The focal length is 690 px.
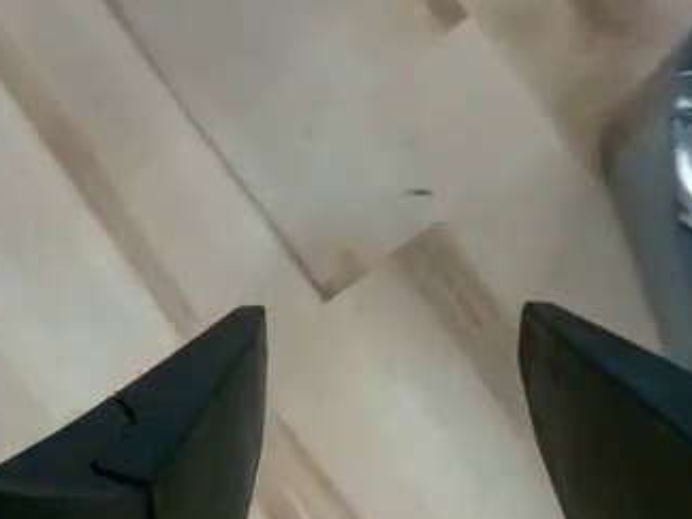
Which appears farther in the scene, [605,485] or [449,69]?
[449,69]

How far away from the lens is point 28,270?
0.227m

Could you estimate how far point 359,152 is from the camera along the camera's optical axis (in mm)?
213

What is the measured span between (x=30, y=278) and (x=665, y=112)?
0.200 meters

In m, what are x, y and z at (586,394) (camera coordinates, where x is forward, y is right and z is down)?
(0.085, 0.029, 0.016)

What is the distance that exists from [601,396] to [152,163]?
0.565ft

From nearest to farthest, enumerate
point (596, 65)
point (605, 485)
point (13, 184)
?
point (605, 485) < point (596, 65) < point (13, 184)

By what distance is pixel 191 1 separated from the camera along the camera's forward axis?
0.215 metres

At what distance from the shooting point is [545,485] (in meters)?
0.214

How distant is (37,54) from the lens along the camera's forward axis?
22.2 centimetres

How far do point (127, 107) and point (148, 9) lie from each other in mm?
32

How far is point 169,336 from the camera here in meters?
0.223

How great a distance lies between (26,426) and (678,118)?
22.0 centimetres

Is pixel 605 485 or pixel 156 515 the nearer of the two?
pixel 156 515

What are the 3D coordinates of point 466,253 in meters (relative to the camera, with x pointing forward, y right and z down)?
(0.211, 0.036, -0.002)

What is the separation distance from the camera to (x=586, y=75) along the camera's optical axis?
8.02 inches

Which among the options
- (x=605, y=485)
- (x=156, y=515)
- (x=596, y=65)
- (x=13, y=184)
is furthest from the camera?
(x=13, y=184)

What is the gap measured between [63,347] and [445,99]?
0.146 meters

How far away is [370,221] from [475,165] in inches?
1.41

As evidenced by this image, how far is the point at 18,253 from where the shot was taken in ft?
0.745

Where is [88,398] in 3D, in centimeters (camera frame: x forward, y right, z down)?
(22.8, -8.4, 4.5)

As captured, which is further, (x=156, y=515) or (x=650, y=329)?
(x=650, y=329)

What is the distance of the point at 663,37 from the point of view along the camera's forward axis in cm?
20.0
